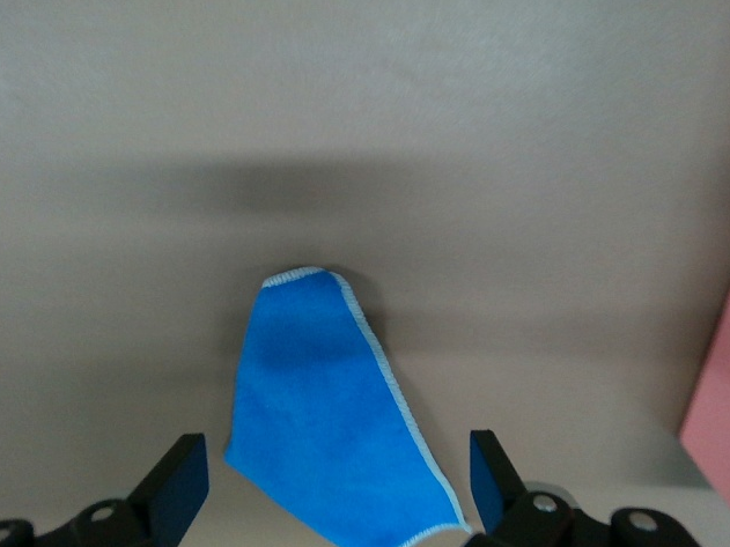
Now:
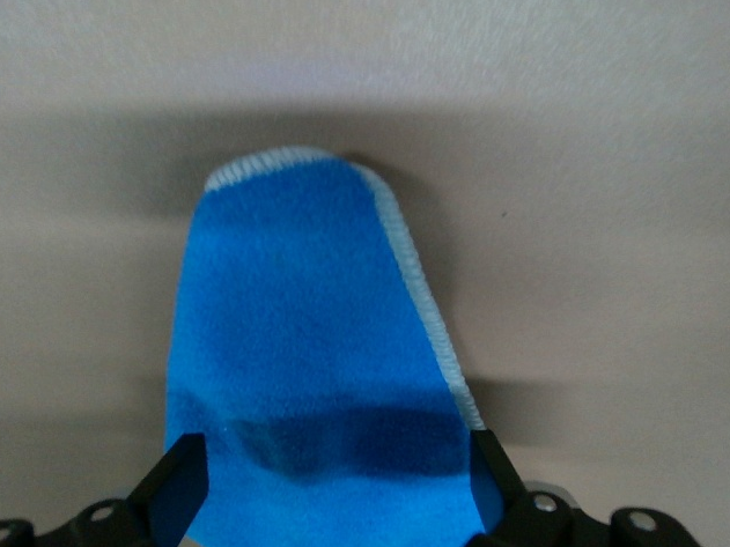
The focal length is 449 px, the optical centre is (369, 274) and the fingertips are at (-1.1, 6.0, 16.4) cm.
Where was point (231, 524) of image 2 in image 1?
[267, 463]
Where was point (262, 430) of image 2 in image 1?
[288, 406]
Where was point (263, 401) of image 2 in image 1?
[289, 388]
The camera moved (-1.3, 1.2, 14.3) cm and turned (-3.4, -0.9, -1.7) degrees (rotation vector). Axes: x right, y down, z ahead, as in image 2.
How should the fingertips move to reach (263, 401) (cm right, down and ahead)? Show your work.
In image 1: (289, 388)
Lens distortion: small
With the camera's turn undone = (289, 388) rotated by (3.4, 0.9, 1.7) degrees = (294, 357)
Disparity in y = 357 − 401 = -44 px
Pixels from centre = 357 − 274 = 83 px
Depth = (focal length × move down − pixels from centre × move ahead) ÷ disparity = (449 × 1.2 − 83 × 14.3) ÷ (-44) = (538.8 − 1186.9) ÷ (-44) = -648.1 ÷ (-44) = 14.7 cm
Right of the camera = (x − centre x) × depth ÷ focal length = (263 − 369) × 14.7 ÷ 449 = -3.5 cm
Down from the camera = (y − centre y) × depth ÷ focal length = (401 − 274) × 14.7 ÷ 449 = 4.2 cm
From the fingertips = (right, down, depth) − fingertips = (-3.5, 4.2, 14.7) − (-1.1, 6.0, 16.4) = (-2.4, -1.8, -1.7) cm
Between the fingers? no
